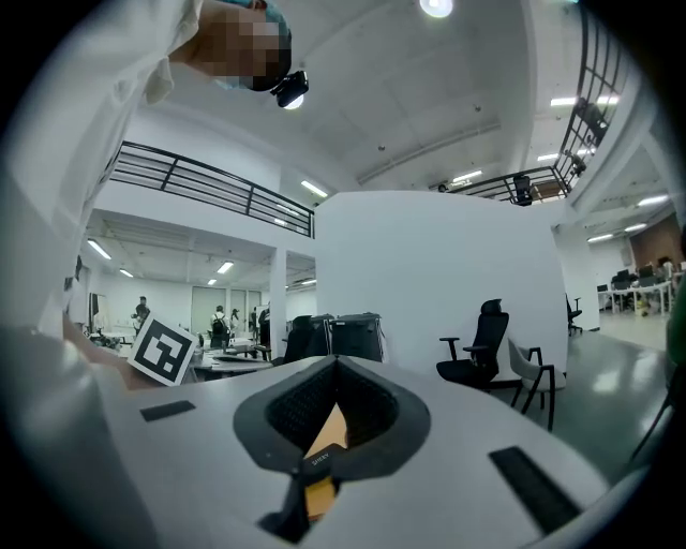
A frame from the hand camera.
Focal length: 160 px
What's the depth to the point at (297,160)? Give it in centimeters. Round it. 340
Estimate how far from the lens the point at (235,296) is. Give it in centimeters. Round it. 510
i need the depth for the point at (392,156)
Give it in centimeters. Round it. 449
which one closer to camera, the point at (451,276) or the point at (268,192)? point at (451,276)
